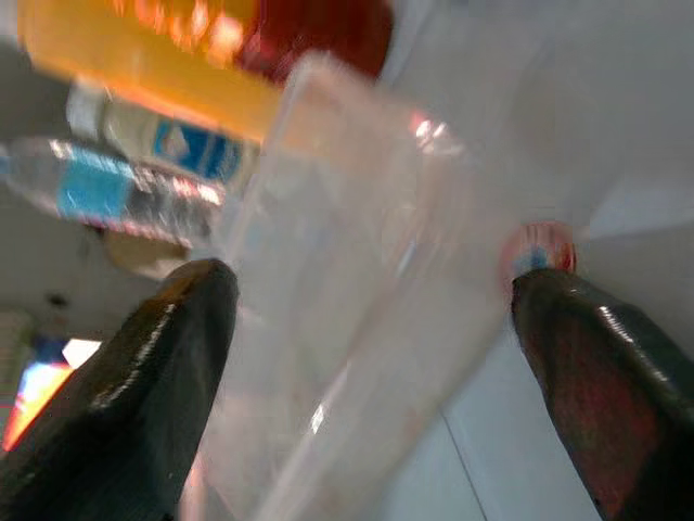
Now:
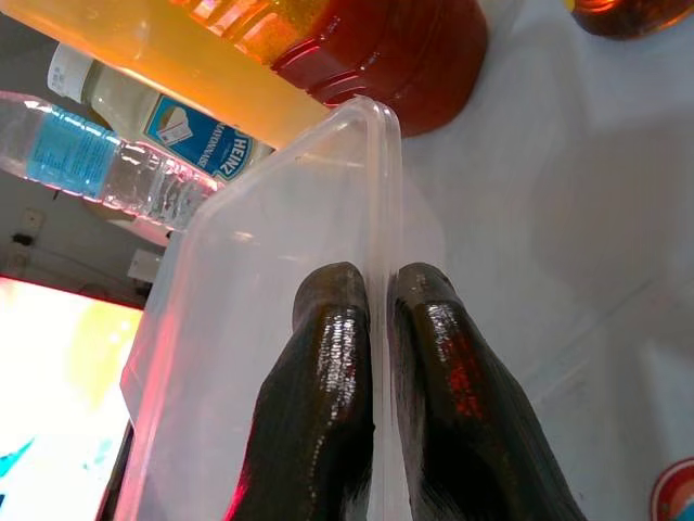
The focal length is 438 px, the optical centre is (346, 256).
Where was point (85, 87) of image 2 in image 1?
[98, 120]
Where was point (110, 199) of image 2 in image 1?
[129, 222]
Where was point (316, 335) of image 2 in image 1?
on the gripper
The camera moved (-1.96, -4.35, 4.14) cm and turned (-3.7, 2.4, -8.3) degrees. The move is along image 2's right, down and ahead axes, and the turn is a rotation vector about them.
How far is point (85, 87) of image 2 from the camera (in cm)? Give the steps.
Match in image 1: (98, 120)
Lens distortion: small
Without the rotation = (98, 120) rotated by (3.7, -2.4, 8.3) degrees = (92, 47)
Disparity in y = 47 - 87 = -40 px
Pixels from centre = 47 - 256 = -209 px
Depth = (focal length * move down - pixels from centre * move ahead) / disparity = (438 * (-4.35) - (-209) * 4.14) / (-40) = (-1905.3 - (-865.26)) / (-40) = -1040.04 / (-40) = 26.0 cm
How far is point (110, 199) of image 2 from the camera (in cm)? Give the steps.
Match in image 1: (129, 222)
Lens distortion: small
Without the rotation = (129, 222) rotated by (3.7, -2.4, 8.3) degrees = (113, 159)
Disparity in y = 159 - 199 = -40 px
Pixels from centre = 159 - 256 = -97 px
Depth = (focal length * move down - pixels from centre * move ahead) / disparity = (438 * (-4.35) - (-97) * 4.14) / (-40) = (-1905.3 - (-401.58)) / (-40) = -1503.72 / (-40) = 37.6 cm
